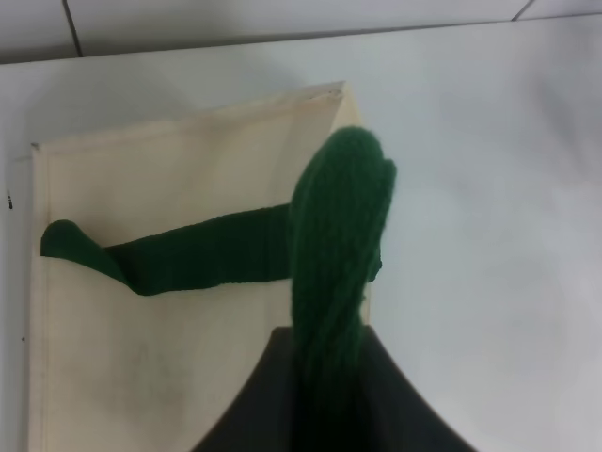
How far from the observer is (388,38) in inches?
19.80

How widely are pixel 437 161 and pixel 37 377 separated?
1.158 ft

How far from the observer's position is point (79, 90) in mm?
439

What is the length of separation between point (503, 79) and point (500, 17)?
0.059 meters

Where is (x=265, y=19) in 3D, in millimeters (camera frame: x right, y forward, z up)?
(-34, 477, 174)

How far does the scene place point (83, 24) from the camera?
44.6 cm

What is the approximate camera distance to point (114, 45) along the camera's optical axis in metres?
0.475

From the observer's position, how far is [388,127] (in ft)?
1.608

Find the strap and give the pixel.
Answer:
(329, 255)

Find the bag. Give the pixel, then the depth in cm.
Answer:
(170, 340), 40.1 cm

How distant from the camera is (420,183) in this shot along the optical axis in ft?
1.604

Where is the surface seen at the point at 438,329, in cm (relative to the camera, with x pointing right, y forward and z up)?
(10.9, 47.3, -8.2)

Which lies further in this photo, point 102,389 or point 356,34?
point 356,34

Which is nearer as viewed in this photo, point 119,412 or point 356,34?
point 119,412

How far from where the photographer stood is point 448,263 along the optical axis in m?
0.484

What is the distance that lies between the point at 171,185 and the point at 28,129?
11.3 cm

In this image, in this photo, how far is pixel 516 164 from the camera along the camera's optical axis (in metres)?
0.512

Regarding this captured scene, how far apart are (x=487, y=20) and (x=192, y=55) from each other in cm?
27.3
